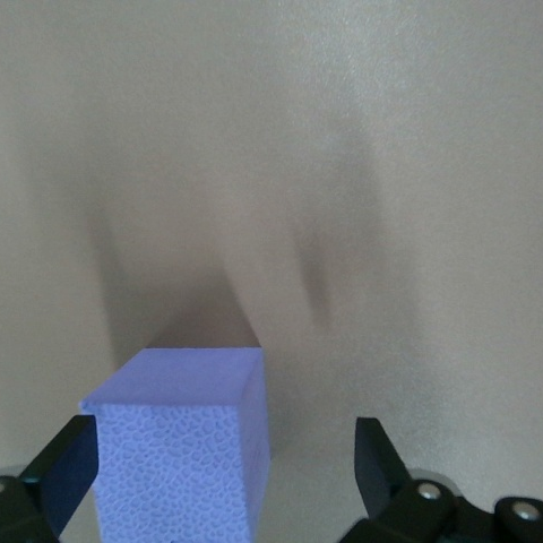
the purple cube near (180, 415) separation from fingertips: 2.3 cm
